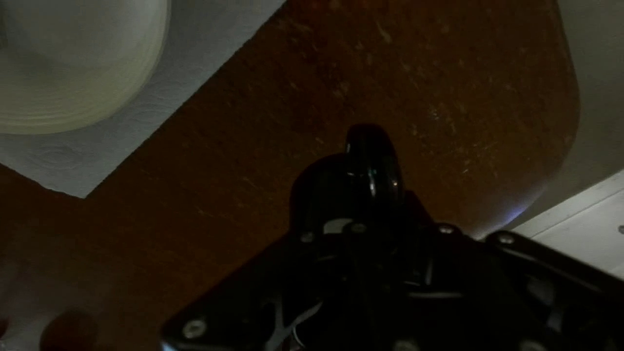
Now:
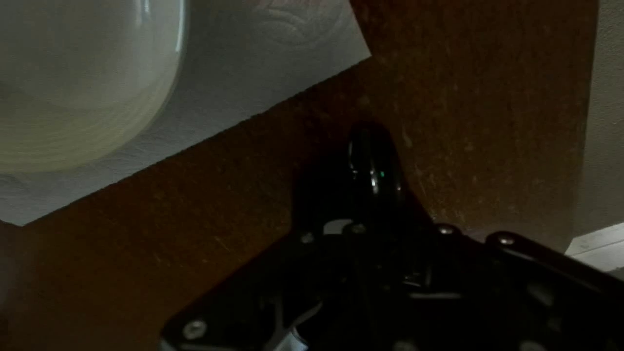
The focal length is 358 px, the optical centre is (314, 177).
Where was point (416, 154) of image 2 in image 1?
[399, 48]
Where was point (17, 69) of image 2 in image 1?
[51, 42]
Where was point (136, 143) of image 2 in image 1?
[156, 91]
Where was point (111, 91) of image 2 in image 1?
[125, 41]
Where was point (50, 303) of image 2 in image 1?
[121, 277]
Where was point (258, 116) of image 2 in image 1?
[250, 42]
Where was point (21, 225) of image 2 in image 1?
[83, 197]
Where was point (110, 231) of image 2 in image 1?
[154, 189]
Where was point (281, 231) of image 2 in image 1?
[299, 159]
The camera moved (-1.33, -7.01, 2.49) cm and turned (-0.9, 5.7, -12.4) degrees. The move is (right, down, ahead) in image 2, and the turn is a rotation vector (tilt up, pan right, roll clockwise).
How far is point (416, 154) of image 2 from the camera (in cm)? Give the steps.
In image 1: (399, 48)
Lens distortion: small
Corrected for the turn = (399, 48) rotated by (0.9, -5.7, 12.4) degrees = (388, 62)
Disparity in y = 62 − 154 = -92 px
Pixels from centre = 62 − 177 = -115 px
Depth = (focal length × move down − pixels from centre × move ahead) / disparity = (358 × (-7.01) − (-115) × 2.49) / (-92) = (-2509.58 − (-286.35)) / (-92) = -2223.23 / (-92) = 24.2 cm
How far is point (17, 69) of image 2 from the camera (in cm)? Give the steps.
In image 1: (51, 42)
Lens distortion: small
Corrected for the turn = (51, 42) rotated by (0.9, -5.7, 12.4) degrees = (30, -38)
Disparity in y = -38 − 69 = -107 px
Pixels from centre = -38 − 177 = -215 px
Depth = (focal length × move down − pixels from centre × move ahead) / disparity = (358 × (-7.01) − (-215) × 2.49) / (-107) = (-2509.58 − (-535.35)) / (-107) = -1974.23 / (-107) = 18.5 cm
